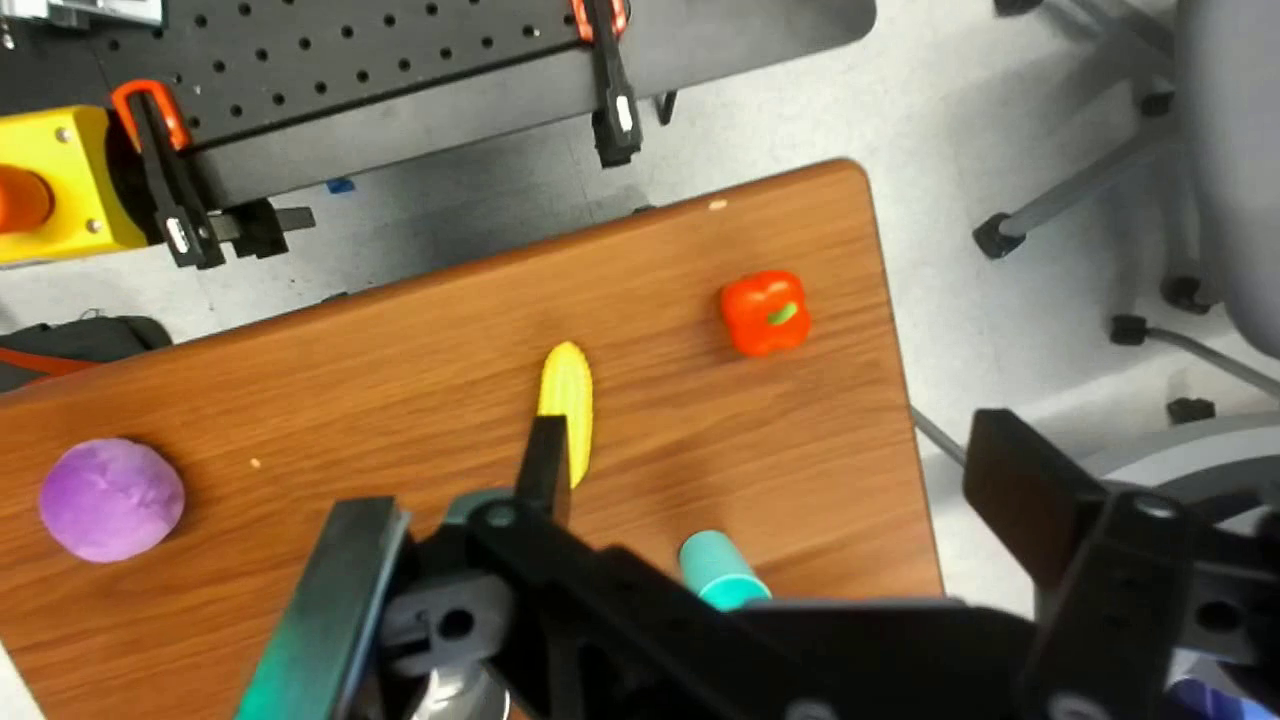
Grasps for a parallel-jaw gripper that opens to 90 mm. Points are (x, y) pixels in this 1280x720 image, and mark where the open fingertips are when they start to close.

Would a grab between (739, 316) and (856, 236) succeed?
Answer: No

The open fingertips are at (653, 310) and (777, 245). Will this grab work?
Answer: No

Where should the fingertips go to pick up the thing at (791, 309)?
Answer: [[705, 326], [813, 295]]

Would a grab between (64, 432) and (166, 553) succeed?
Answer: Yes

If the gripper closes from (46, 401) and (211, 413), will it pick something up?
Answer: No

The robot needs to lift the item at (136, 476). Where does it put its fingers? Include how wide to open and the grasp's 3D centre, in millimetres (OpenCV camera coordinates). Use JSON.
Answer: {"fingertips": [[85, 428], [148, 555]], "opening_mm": 80, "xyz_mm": [-293, 73, 409]}

